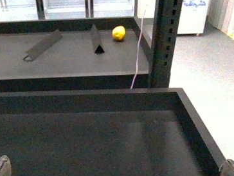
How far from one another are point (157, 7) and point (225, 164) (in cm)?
70.3

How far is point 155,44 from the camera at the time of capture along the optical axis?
0.794m

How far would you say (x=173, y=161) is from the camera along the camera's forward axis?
0.655 meters

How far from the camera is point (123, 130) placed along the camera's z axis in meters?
0.762

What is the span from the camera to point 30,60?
1.157 meters

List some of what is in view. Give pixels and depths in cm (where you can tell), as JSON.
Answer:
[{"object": "dark slotted post", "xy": [173, 16], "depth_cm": 75.0}, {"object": "pale cable", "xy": [137, 52]}, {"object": "lemon", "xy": [118, 33], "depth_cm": 137.8}, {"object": "blue-and-white chest", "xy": [196, 0]}]

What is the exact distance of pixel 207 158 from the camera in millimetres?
611

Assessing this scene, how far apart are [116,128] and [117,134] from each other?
0.092ft

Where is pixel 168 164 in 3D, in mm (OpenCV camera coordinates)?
(128, 194, 645)

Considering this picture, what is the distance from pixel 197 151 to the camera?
0.663m

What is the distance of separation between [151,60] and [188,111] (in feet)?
0.664

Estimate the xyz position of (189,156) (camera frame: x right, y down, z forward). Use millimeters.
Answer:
(189, 179, 675)

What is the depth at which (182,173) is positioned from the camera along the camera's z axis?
61.9cm

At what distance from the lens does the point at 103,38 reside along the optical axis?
1.430 meters

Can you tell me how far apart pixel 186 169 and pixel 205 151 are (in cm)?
6.5
